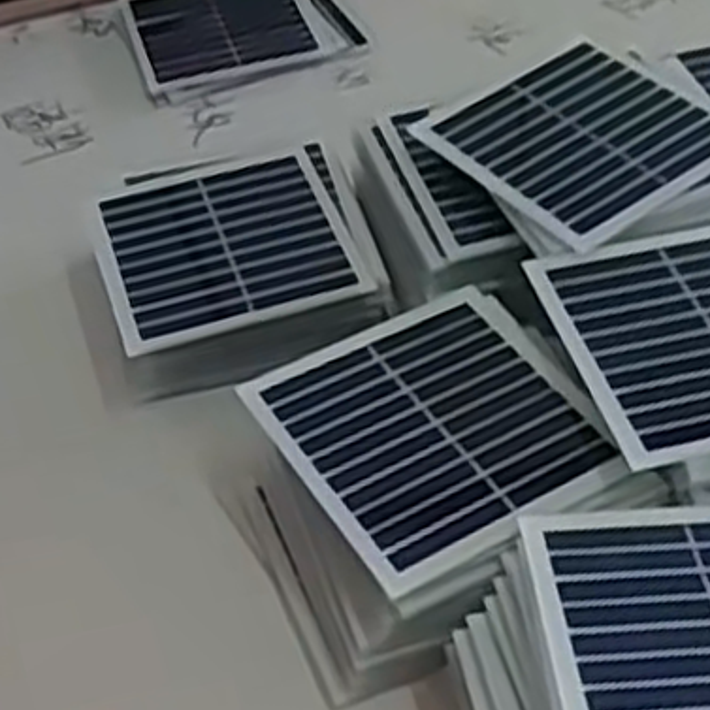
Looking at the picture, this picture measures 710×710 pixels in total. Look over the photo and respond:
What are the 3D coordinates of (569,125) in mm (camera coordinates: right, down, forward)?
(77, -83, 465)

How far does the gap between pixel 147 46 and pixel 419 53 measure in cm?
13.1

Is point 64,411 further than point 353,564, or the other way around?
point 64,411

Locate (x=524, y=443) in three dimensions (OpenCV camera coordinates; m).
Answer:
(0.050, 0.026, 0.383)

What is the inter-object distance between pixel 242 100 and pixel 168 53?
0.178 feet

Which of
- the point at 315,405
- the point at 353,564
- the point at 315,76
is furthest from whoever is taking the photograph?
the point at 315,76

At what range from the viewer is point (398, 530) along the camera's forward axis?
364mm

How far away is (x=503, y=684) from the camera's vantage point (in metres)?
0.344

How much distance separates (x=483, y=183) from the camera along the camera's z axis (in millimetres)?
450

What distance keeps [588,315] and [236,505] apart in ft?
0.441

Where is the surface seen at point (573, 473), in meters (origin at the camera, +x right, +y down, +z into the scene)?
(0.063, 0.034, 0.376)

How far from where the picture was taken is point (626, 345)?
1.455 feet

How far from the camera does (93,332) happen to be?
477mm

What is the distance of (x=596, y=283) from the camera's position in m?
0.429

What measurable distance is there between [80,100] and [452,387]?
0.276 m

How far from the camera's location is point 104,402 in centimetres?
45.7

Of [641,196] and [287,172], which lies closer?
[641,196]

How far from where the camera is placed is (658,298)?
435mm

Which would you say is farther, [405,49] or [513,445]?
[405,49]

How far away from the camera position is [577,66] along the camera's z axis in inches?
19.21

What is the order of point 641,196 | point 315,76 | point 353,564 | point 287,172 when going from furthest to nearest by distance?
point 315,76, point 287,172, point 641,196, point 353,564

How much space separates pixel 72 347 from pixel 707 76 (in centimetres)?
26.8

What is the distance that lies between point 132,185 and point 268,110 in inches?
4.83
